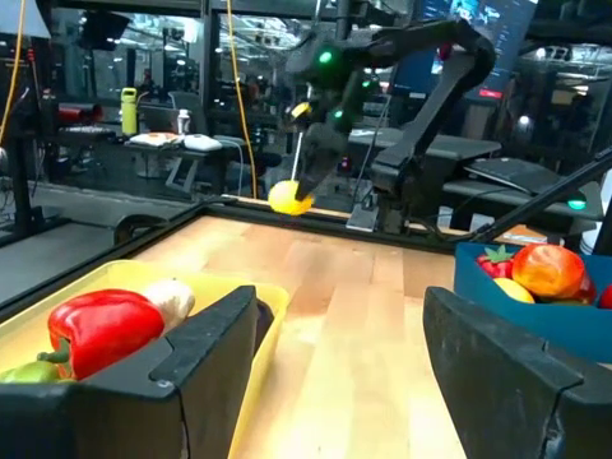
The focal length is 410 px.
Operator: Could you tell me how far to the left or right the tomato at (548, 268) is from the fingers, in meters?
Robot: right: 0.267 meters
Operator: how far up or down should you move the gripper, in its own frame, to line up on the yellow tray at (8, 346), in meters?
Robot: down: 0.145 meters
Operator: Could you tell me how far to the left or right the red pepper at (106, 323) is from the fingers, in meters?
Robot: left: 0.158 meters
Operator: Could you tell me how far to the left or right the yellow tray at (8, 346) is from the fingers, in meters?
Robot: left: 0.254 meters
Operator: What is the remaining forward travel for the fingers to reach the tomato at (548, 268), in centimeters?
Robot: 33.1 centimeters
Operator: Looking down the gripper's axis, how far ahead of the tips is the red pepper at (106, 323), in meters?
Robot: 0.167 meters
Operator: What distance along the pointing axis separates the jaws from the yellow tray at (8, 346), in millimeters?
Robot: 186 millimeters
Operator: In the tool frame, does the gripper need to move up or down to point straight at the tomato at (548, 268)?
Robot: down
